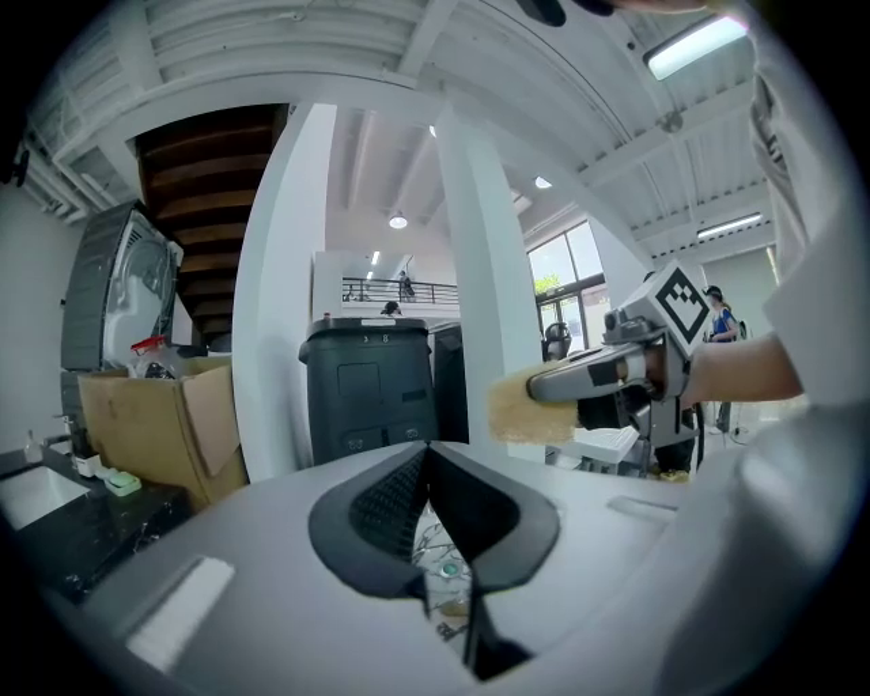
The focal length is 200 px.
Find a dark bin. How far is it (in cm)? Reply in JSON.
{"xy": [381, 388], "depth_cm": 78.8}
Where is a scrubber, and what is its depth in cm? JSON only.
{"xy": [517, 408], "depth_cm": 18.2}
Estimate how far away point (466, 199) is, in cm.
76.2
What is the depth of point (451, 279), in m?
6.41
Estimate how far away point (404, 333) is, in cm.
86.7
